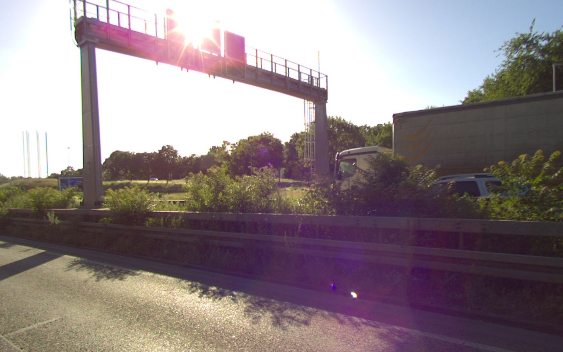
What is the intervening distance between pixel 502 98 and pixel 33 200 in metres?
18.6

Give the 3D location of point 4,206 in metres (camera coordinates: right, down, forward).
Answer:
(-13.97, 1.54, 20.04)

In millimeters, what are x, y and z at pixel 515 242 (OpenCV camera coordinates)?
(3235, 890, 5396)

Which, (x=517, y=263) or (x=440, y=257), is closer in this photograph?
(x=517, y=263)

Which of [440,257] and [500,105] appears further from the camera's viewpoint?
[500,105]

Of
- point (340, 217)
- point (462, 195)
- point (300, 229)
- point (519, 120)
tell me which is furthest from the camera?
point (519, 120)

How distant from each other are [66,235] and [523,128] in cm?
1539

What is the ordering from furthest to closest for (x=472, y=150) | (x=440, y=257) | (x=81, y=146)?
(x=81, y=146) > (x=472, y=150) > (x=440, y=257)

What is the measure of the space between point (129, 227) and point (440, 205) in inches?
345

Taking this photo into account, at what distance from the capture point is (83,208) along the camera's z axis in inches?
602

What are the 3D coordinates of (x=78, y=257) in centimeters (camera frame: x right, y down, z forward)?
(-542, 212, 1053)

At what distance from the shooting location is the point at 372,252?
20.8ft

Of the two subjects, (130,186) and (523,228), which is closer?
(523,228)

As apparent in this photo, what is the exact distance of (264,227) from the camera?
8810 millimetres

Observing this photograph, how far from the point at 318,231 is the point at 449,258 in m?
2.54

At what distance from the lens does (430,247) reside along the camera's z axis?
18.5 ft

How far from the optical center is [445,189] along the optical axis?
6.34m

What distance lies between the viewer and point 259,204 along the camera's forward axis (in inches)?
360

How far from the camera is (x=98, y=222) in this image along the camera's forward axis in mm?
13085

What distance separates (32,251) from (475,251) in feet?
40.8

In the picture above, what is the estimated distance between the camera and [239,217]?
869 cm

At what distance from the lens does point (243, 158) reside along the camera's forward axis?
76308 millimetres

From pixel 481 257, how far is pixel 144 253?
8066mm
